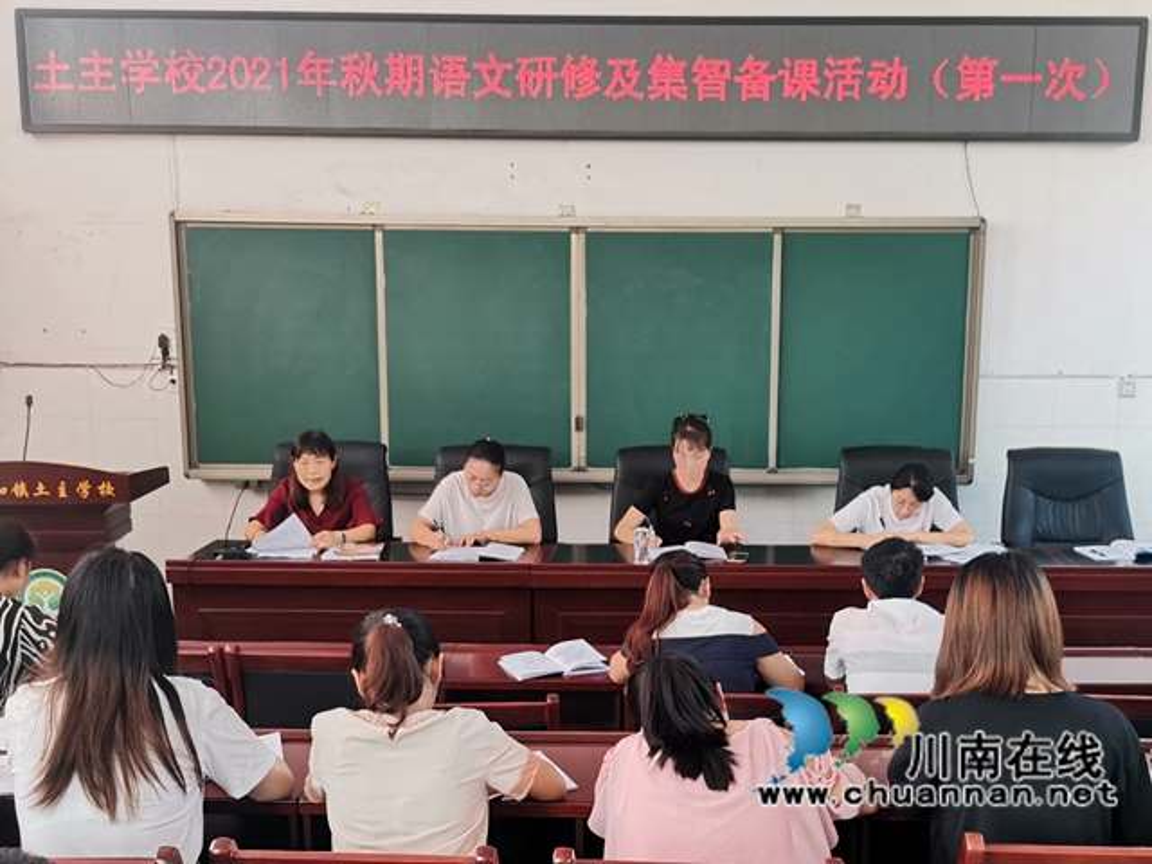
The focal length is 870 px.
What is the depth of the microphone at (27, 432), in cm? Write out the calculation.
Opposite edges: (29, 394), (25, 461)
Actual size across the line of sight ≈ 29.1 cm
Size in pixels = √((29 - 25)² + (461 - 394)²) = 67 px
Depth = focal length × actual size / size in pixels = 870 × 29.1 / 67 = 377.9 cm
